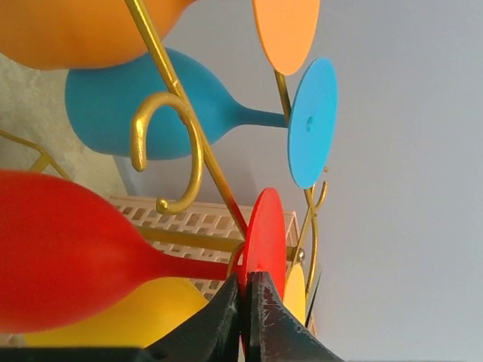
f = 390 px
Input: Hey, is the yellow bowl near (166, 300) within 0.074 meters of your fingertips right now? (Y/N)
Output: N
